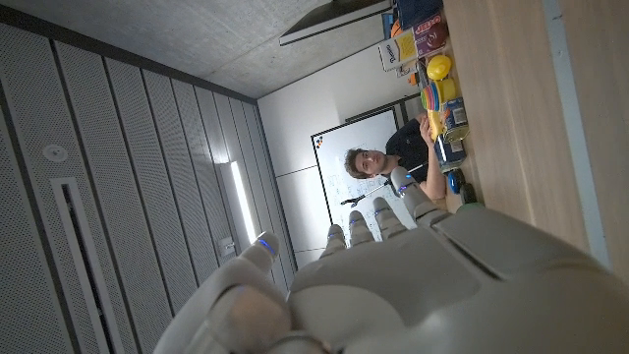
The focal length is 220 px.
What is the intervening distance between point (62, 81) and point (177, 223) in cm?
86.9

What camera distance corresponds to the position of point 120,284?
112.3 cm

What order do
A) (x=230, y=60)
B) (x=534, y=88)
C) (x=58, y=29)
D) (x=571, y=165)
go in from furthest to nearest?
(x=230, y=60), (x=58, y=29), (x=534, y=88), (x=571, y=165)

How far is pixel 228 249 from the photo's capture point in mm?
1765

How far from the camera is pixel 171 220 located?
1.43 m

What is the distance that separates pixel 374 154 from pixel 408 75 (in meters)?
1.09

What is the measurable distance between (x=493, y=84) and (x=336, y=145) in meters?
1.80

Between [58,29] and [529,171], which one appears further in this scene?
[58,29]

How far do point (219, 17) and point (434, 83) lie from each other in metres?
1.35

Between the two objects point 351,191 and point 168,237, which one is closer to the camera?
point 168,237

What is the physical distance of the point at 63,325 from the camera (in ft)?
2.98

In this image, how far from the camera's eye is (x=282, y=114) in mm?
2556

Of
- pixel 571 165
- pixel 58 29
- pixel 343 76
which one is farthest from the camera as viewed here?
pixel 343 76

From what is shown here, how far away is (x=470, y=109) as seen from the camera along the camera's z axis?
410mm

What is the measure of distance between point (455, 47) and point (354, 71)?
2.03 meters

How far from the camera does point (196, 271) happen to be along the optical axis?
59.35 inches

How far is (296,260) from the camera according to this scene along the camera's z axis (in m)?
2.65

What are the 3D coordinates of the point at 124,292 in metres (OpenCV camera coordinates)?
(-0.991, 0.498, 1.129)

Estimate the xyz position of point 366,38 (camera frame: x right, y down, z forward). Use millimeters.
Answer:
(469, -1271, 2022)

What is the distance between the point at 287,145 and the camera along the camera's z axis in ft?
8.42

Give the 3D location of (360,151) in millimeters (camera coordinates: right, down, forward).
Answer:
(307, -227, 1496)

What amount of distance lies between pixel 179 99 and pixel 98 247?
1.08 metres

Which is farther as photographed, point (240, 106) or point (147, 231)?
point (240, 106)
